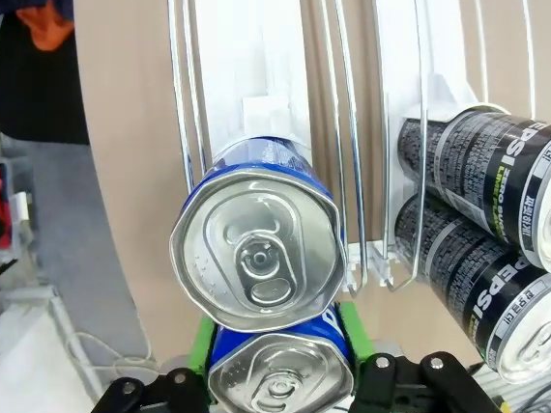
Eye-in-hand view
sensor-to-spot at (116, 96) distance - 21 centimetres
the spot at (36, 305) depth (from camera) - 125 centimetres
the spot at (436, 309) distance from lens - 28 centimetres
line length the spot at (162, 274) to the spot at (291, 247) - 18 centimetres
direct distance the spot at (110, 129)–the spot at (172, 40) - 7 centimetres
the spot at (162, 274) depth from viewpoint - 25 centimetres
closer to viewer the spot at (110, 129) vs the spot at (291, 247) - the spot at (291, 247)
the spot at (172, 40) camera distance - 20 centimetres
